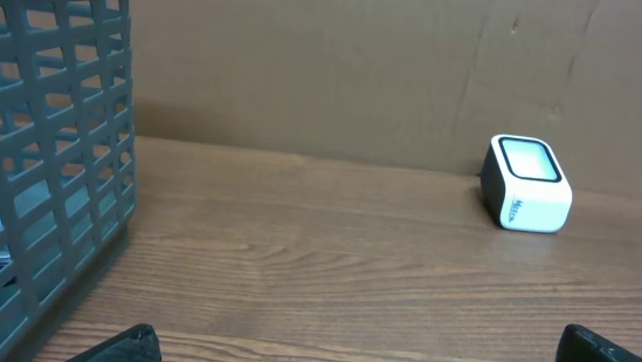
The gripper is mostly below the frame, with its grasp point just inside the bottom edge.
How far does the grey basket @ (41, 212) sit to either side of the jaws, in mm?
=> It's 181mm to the left.
How far does the small box @ (527, 193) sit to either side of the jaws, in mm?
=> It's 217mm to the right.
Approach-axis distance from fingertips to the grey basket, please. I need it in mm.
=> Estimated 126mm.
